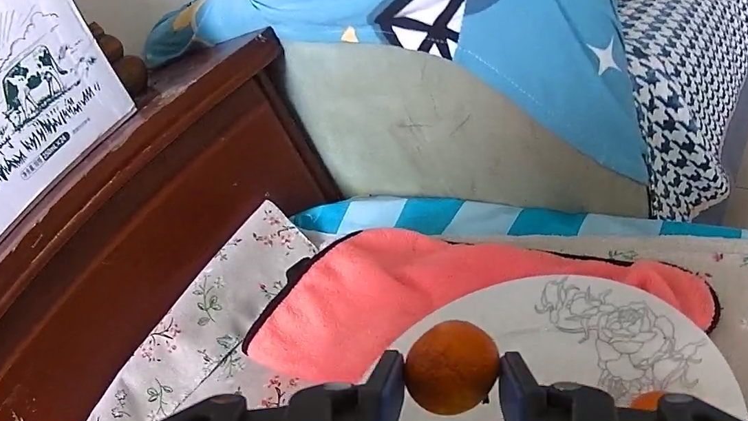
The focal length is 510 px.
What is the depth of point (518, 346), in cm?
27.1
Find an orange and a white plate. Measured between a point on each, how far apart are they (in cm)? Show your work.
Orange: pixel (449, 371), depth ≈ 13.6 cm
White plate: pixel (591, 331), depth ≈ 25.8 cm
Offset in the image plane ≈ 7.5 cm
Depth offset = 25.8 - 13.6 = 12.2 cm
Distance = √(offset in the image plane² + depth offset²) = √(7.5² + 12.2²) = 14.3 cm
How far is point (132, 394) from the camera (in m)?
0.35
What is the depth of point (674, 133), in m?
0.39
